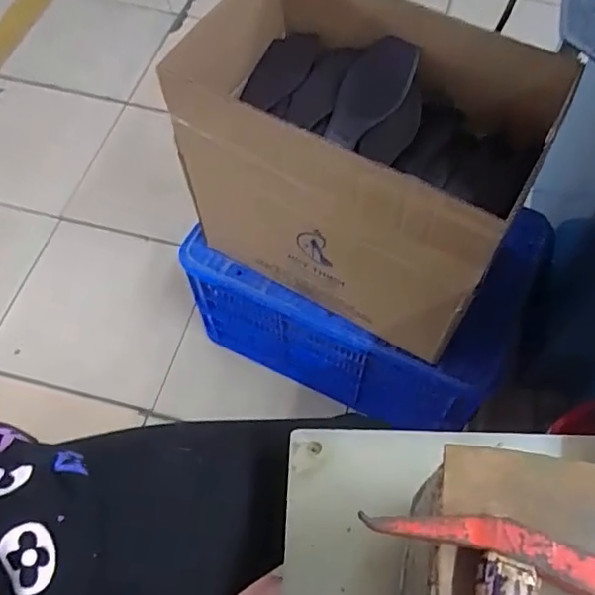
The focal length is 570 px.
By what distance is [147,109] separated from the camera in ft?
4.92

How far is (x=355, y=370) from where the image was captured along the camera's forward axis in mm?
1005

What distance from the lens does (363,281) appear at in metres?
0.80

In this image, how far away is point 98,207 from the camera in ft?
4.62

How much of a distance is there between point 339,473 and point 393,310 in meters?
0.40

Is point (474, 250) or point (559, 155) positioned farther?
point (559, 155)

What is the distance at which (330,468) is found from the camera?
1.479ft

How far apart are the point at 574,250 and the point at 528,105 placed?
29.5 centimetres

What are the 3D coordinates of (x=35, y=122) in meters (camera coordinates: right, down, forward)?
(-0.688, -0.461, 1.549)

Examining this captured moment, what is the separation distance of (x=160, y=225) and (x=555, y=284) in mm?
886

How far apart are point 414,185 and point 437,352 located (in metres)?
0.34

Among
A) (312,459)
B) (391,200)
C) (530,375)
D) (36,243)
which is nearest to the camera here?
(312,459)

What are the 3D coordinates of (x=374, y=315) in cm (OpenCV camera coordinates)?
(11.8, 2.7, 85.8)

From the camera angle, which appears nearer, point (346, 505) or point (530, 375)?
point (346, 505)

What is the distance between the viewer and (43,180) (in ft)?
4.73

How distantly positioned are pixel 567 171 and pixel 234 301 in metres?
0.83

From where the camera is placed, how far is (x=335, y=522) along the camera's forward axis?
42.9 cm

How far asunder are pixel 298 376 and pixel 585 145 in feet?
2.60

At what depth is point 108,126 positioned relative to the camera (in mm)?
1494

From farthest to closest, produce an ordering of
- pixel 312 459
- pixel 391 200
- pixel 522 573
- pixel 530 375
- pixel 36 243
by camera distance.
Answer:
1. pixel 36 243
2. pixel 530 375
3. pixel 391 200
4. pixel 312 459
5. pixel 522 573

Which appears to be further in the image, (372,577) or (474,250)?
(474,250)

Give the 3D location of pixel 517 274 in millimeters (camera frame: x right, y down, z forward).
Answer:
(402, -42, 1015)

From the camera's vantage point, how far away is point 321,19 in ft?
2.77
